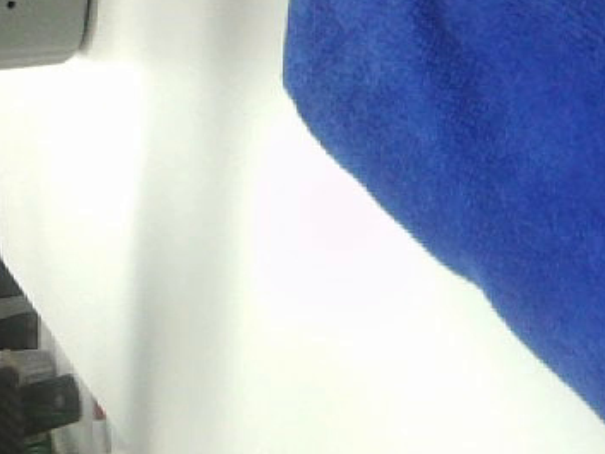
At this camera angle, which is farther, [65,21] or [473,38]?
[65,21]

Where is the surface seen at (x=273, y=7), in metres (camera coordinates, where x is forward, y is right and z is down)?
(0.320, -0.011, -0.082)

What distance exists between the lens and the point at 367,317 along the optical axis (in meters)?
0.301

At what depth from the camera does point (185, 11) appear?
15.20 inches

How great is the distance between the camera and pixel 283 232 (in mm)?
339

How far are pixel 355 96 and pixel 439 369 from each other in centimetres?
10.3

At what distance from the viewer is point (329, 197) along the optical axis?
1.003 feet

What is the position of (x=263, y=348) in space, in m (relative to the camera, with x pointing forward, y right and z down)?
(0.372, -0.017, 0.053)

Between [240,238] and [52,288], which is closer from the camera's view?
[240,238]

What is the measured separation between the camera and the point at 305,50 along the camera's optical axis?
0.225 metres

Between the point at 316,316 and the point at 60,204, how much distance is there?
1.079ft

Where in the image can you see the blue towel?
(583, 101)

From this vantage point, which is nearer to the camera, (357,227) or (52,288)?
(357,227)

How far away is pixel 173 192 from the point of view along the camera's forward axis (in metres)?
0.431

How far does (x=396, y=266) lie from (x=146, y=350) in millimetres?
259

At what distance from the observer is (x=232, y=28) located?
1.149 feet

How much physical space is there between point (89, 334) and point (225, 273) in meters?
0.239

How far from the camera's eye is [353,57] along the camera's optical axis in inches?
8.40
